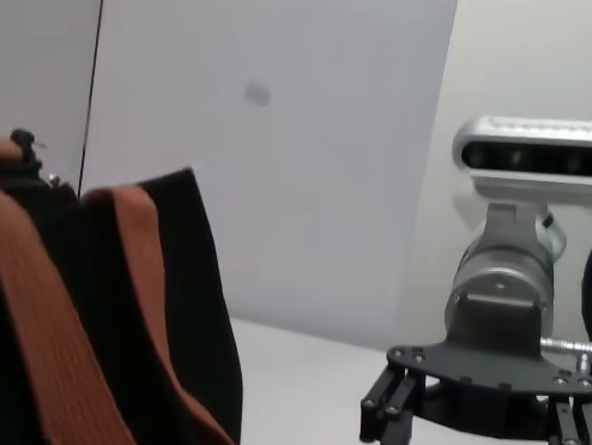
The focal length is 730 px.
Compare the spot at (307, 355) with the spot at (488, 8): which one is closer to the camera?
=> The spot at (307, 355)
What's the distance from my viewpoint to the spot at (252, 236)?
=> Approx. 88.3 centimeters
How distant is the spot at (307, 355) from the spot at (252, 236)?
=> Approx. 17.0 centimeters
